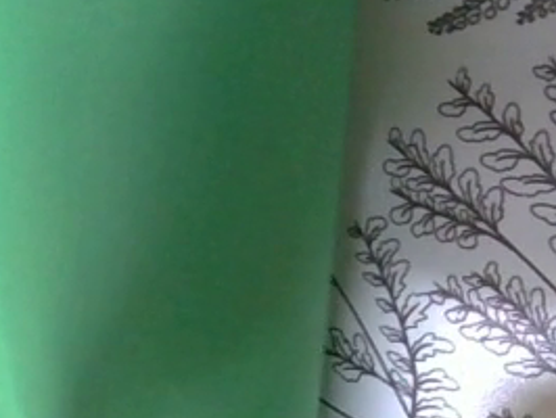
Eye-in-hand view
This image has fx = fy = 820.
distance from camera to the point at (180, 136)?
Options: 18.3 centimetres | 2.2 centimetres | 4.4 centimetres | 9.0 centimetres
9.0 centimetres
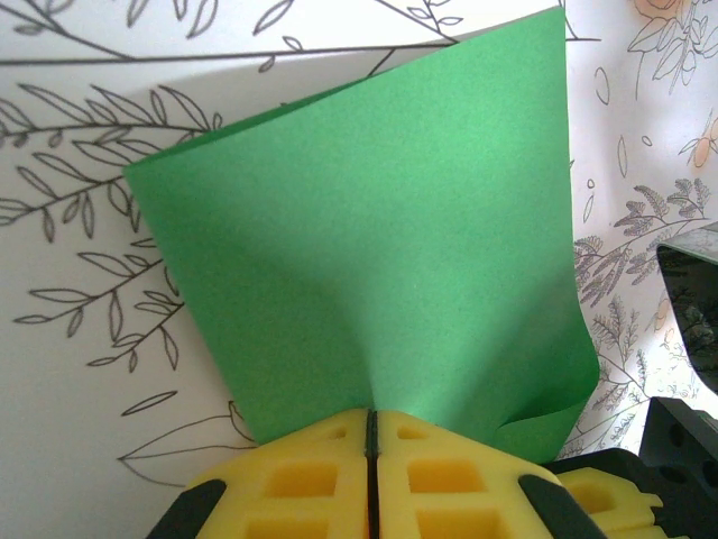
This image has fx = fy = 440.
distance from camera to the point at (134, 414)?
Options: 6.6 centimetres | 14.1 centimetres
6.6 centimetres
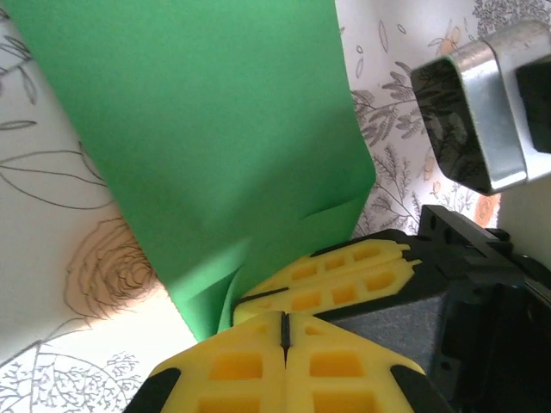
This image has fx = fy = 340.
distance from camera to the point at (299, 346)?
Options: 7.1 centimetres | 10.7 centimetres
7.1 centimetres
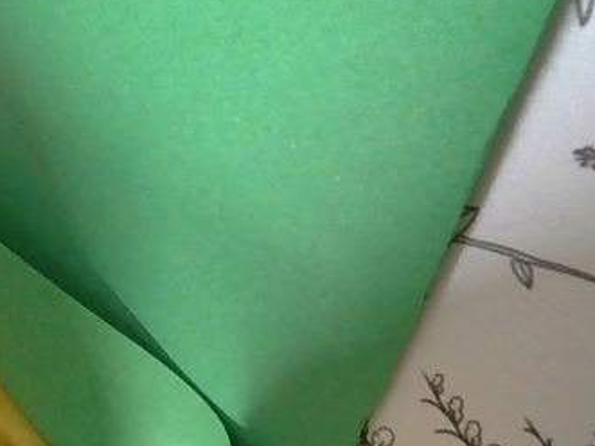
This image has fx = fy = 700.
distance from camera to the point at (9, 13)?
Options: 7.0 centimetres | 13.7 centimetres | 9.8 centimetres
9.8 centimetres
